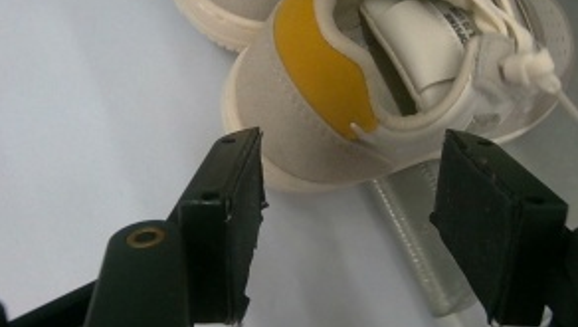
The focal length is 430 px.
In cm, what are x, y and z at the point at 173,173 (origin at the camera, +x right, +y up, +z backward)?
(-4.5, -0.4, -16.9)

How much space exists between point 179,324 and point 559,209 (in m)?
0.059

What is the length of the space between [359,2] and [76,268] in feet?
0.435

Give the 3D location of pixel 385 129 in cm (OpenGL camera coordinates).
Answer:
(2.6, 0.9, -11.3)

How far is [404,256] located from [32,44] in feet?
0.560

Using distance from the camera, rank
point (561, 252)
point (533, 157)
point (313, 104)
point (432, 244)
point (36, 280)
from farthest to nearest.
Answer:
point (533, 157) > point (432, 244) > point (36, 280) > point (313, 104) > point (561, 252)

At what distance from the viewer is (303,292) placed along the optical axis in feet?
0.552

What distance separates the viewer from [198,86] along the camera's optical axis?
17.9 cm

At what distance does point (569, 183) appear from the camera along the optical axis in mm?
198

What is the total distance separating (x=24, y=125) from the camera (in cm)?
16.4

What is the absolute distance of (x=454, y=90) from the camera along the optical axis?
107 millimetres

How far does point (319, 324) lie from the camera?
0.546ft

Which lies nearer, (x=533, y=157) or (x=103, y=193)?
(x=103, y=193)

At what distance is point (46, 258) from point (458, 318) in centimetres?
15.4

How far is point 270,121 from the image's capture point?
0.113 metres

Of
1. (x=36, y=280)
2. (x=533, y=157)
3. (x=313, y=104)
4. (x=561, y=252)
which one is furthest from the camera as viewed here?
(x=533, y=157)

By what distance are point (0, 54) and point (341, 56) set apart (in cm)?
13.8

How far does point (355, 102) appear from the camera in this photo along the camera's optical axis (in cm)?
11.2

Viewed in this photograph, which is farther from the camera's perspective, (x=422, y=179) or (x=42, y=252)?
(x=422, y=179)

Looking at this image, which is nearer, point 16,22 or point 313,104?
point 313,104

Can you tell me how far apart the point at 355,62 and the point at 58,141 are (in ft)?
0.388

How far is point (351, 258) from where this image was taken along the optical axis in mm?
174

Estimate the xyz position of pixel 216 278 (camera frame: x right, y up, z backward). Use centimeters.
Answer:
(-1.2, -1.9, -7.3)
